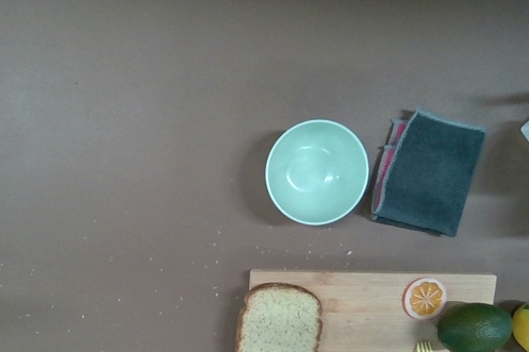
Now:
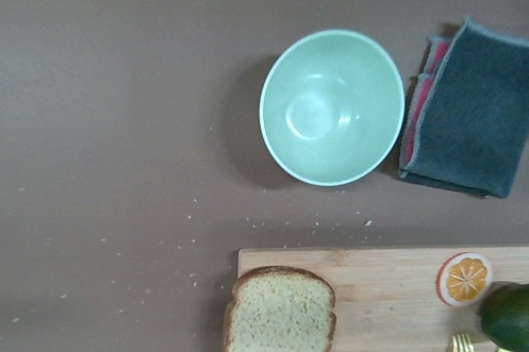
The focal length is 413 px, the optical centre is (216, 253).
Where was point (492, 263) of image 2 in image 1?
[446, 286]
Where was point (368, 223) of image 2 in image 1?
[349, 253]
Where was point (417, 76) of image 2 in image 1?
[384, 146]
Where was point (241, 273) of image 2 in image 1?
[251, 287]
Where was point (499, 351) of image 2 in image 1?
out of view
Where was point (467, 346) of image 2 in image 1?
[429, 351]
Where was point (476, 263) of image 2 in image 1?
[433, 285]
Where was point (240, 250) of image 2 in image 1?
[251, 270]
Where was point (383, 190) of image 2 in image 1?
[360, 229]
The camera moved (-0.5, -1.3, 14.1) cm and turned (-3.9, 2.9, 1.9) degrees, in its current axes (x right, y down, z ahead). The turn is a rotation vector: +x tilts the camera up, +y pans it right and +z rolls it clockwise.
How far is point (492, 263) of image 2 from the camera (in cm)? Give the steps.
In image 1: (446, 286)
Lens distortion: small
With the camera's turn undone = (446, 286) rotated by (3.9, -2.9, -1.9) degrees = (419, 250)
Disparity in x = 419 − 492 = -73 px
Pixels from centre = 419 − 216 = 203 px
Depth = (focal length × move right − pixels from centre × move ahead) / disparity = (413 × (-0.5) − 203 × 14.1) / (-73) = (-206.5 − 2862.3) / (-73) = -3068.8 / (-73) = 42.0 cm
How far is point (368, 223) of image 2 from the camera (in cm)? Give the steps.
In image 1: (349, 253)
Lens distortion: small
With the camera's turn undone = (349, 253) rotated by (3.9, -2.9, -1.9) degrees = (326, 221)
Disparity in x = 326 − 368 = -42 px
Pixels from centre = 326 − 216 = 110 px
Depth = (focal length × move right − pixels from centre × move ahead) / disparity = (413 × (-0.5) − 110 × 14.1) / (-42) = (-206.5 − 1551) / (-42) = -1757.5 / (-42) = 41.8 cm
